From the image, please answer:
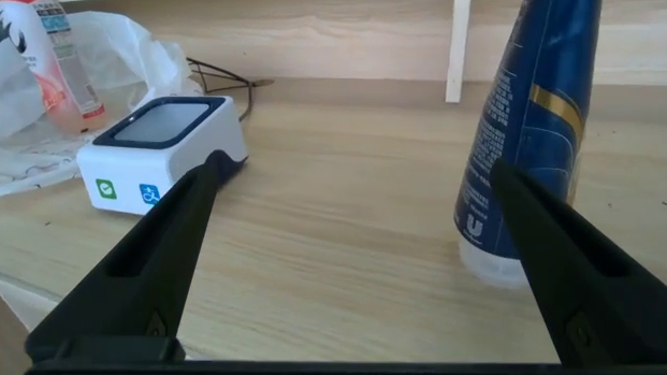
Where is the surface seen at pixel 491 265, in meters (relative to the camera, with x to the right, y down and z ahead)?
(0.089, 0.044, 0.197)

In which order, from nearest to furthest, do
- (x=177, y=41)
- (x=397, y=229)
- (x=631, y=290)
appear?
(x=631, y=290), (x=397, y=229), (x=177, y=41)

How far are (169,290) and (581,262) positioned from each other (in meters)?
0.094

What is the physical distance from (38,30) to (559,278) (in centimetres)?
57.7

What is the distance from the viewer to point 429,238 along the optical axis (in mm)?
245

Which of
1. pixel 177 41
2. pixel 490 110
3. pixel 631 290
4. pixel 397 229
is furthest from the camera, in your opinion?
pixel 177 41

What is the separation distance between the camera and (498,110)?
0.483ft

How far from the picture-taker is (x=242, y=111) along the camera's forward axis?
517 millimetres

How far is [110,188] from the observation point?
0.934 feet

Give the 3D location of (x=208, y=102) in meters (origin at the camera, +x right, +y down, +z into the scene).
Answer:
(-0.118, -0.080, 0.331)

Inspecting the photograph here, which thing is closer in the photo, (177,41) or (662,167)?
(662,167)

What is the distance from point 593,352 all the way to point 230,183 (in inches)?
12.14

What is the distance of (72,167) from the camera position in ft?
1.158

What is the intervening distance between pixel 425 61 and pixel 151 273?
543 mm

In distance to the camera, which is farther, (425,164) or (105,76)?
(105,76)

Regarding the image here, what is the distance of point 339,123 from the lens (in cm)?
44.1

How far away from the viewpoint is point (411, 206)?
0.907ft

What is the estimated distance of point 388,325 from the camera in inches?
7.51

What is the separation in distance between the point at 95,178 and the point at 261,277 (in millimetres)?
174

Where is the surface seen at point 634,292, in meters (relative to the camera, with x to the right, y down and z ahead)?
(0.060, 0.021, 0.070)

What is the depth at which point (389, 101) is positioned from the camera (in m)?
0.485

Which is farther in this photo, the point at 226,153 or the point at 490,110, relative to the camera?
the point at 226,153

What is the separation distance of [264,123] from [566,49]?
39.1 centimetres
